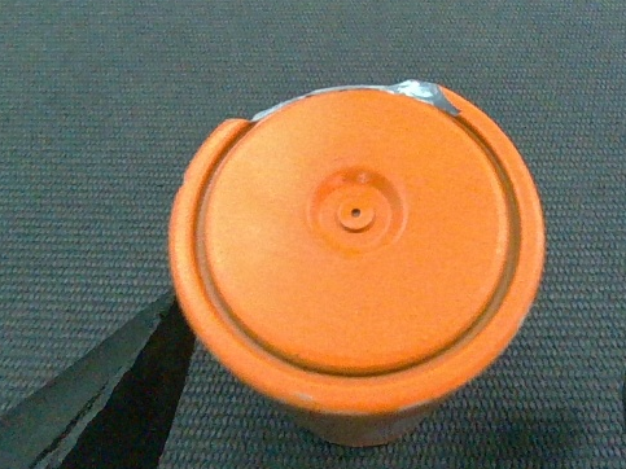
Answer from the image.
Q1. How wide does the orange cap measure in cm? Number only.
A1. 5.0

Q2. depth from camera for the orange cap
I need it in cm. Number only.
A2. 6.8

